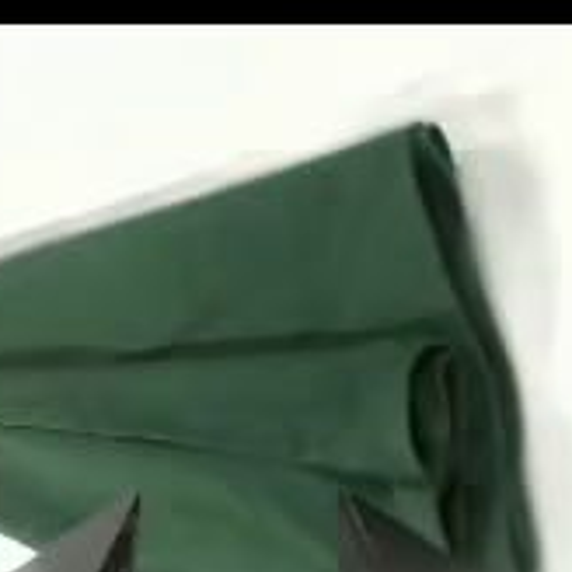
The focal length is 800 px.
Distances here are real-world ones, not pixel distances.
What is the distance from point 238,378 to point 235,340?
1.6 cm

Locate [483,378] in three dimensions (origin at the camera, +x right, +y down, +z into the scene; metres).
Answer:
(0.060, 0.028, 0.246)

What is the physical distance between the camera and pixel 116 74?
1.132 feet

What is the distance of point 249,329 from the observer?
310mm

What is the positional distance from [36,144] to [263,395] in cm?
19.6

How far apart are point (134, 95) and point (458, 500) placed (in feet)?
0.69

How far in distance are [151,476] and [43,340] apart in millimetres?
96

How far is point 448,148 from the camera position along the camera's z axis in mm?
242

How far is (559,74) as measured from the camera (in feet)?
0.71

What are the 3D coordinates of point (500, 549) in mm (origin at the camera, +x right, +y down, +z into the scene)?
(68, 84, 254)

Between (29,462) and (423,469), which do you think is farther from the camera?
(29,462)

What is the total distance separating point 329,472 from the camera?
0.29 m

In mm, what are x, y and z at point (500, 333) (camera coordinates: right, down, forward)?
(63, 14, 242)

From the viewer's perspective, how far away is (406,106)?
25.0cm

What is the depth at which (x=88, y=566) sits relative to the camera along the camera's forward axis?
0.472 ft

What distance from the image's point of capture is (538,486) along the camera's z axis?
0.24 metres

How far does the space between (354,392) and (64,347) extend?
170mm

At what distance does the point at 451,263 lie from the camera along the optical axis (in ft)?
0.81

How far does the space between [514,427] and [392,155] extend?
3.57 inches

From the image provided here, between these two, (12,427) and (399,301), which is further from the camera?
(12,427)

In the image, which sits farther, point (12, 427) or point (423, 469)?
point (12, 427)
